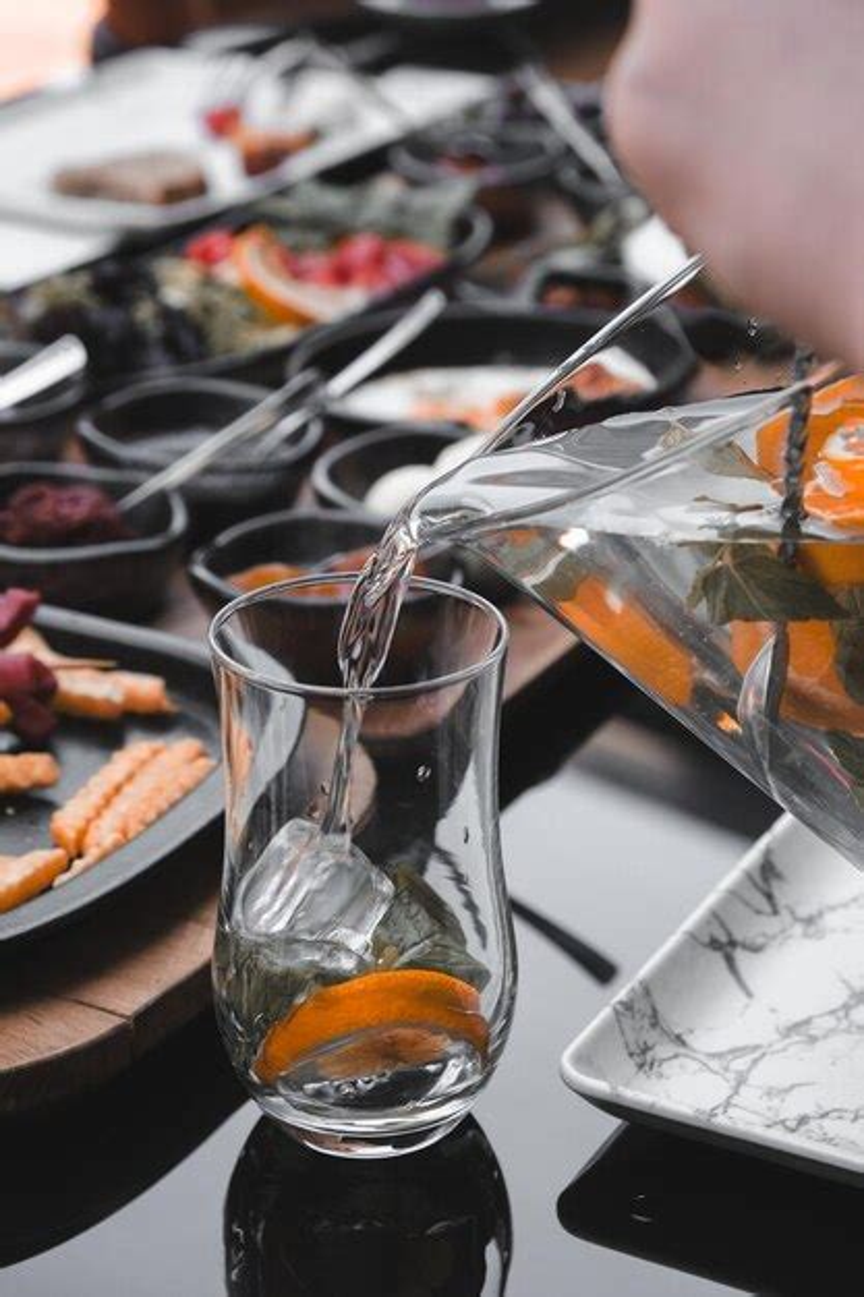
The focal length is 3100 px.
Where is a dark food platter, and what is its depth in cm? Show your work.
Location: (504, 349)
Opposite edges: (297, 349), (690, 349)
Apparent size = 690 - 297 = 393 px
True size ≈ 17.5 cm
Distance from the camera = focal length * true size / apparent size = 3100 * 17.5 / 393 = 138.0 cm
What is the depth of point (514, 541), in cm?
75.1
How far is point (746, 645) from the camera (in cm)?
76.1
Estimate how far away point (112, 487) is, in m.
1.18
